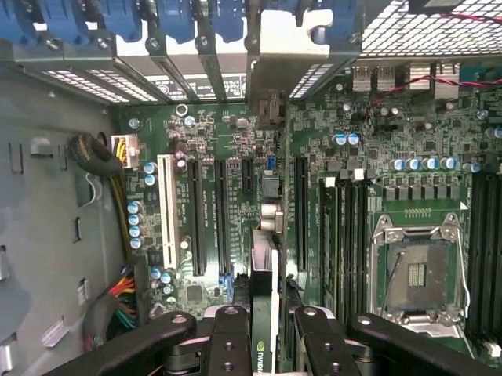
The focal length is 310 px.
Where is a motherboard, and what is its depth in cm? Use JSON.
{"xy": [372, 183], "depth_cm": 22.9}
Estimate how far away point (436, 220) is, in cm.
24.8
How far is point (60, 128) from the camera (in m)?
0.169
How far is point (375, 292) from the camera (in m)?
0.252
